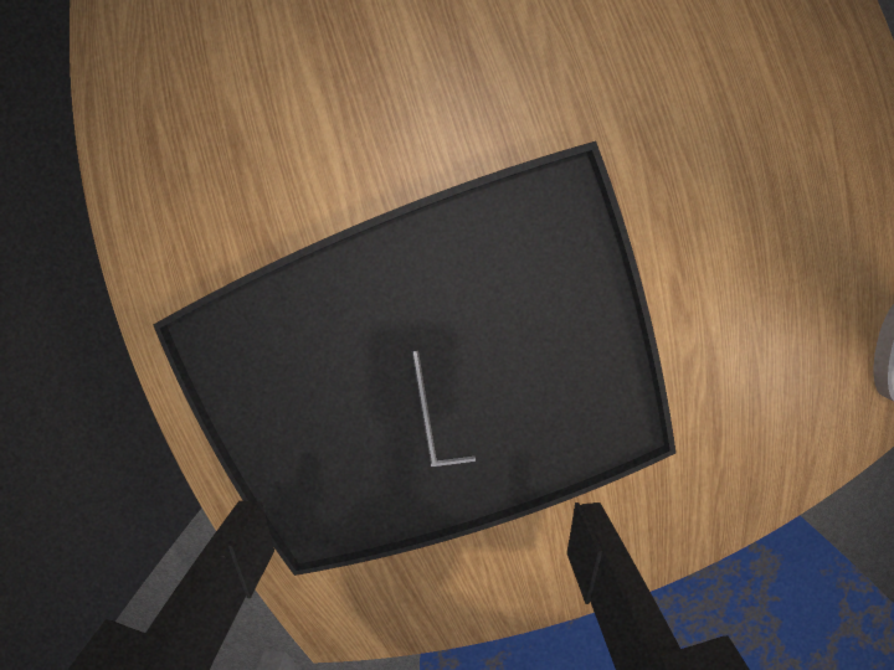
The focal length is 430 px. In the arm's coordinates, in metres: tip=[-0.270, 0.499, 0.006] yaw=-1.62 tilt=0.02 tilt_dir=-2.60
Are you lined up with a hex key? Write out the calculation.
Hex key: at (427, 418)
Spot straight below the gripper: (425, 417)
Offset right in the picture ≈ 0.001 m
Offset up in the picture ≈ -0.001 m
Picture right, in the arm's axes = (cos(yaw), sin(yaw)) = (cos(-1.62), sin(-1.62)) = (-0.049, -0.999)
Picture up, in the arm's axes = (-sin(yaw), cos(yaw)) = (0.999, -0.049)
Move = offset right × picture right + offset up × picture up = 0.001 × (-0.049, -0.999) + (-0.001) × (0.999, -0.049) = (-0.001, -0.001) m
New position = tip + move = (-0.270, 0.499) + (-0.001, -0.001) = (-0.271, 0.498) m
Length of the move = √((-0.001)² + (-0.001)²) = 0.001 m
Lined up (within 0.02 m)? 0.001 < 0.02, so yes
